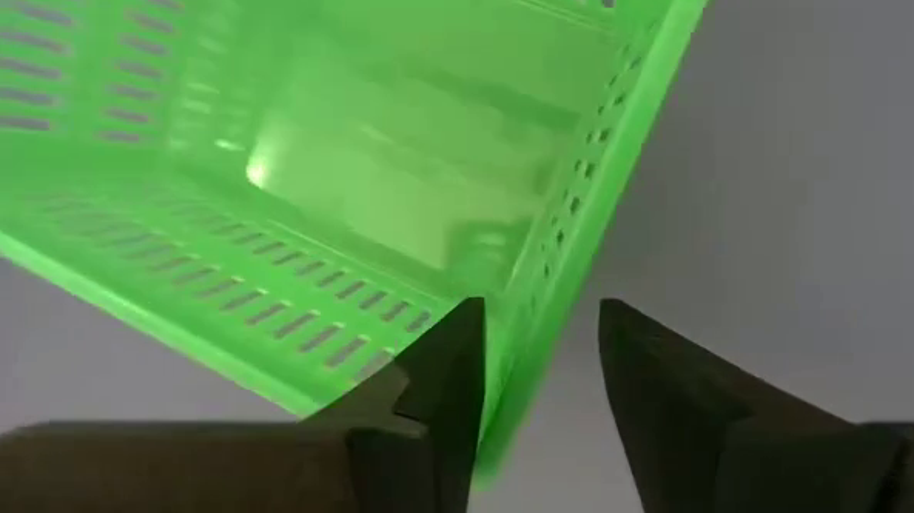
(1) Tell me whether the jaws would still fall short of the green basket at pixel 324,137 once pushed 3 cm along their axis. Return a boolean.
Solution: true
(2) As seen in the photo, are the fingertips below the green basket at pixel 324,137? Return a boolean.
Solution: true
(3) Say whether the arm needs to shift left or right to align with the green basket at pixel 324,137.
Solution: left
